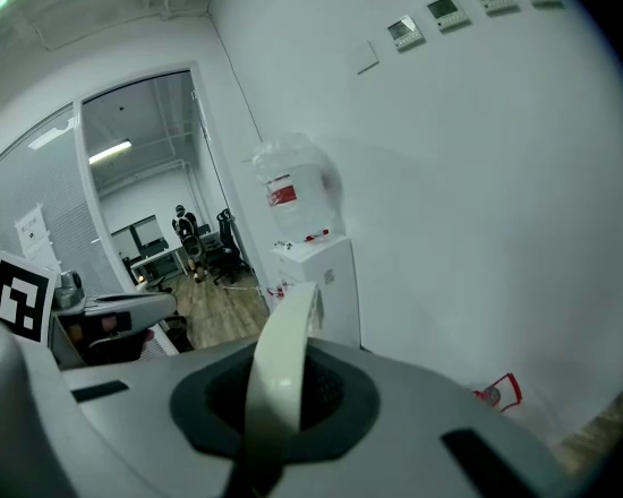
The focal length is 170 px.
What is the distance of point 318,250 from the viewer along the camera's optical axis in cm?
67.1

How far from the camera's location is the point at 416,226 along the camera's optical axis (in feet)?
1.700

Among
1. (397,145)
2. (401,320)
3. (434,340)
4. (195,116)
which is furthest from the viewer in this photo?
(195,116)

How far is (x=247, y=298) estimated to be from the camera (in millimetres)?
2013

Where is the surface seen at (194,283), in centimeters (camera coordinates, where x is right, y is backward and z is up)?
(-230.7, -287.6, -69.0)

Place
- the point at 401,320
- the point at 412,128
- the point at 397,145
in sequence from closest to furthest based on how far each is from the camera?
the point at 412,128
the point at 397,145
the point at 401,320

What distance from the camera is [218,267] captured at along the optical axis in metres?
2.939

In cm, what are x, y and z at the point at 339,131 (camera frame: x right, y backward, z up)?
(11.4, -58.0, 44.3)

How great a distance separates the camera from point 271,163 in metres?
0.583

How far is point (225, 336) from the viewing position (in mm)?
1407

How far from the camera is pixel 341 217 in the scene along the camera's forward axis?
762 mm

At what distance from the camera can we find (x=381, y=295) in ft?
2.448

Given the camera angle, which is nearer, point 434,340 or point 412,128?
point 412,128

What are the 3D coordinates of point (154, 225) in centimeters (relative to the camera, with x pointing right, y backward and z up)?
(-407.8, -337.8, 64.1)

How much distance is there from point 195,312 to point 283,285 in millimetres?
1885

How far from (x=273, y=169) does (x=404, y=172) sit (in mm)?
447

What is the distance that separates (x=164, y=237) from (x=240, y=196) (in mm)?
4090

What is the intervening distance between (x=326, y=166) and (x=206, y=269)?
3.442 m

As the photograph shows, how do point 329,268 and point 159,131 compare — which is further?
point 159,131

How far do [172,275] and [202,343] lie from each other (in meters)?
3.245

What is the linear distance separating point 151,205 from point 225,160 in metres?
4.116

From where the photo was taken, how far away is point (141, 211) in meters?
3.052

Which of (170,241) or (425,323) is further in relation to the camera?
(170,241)
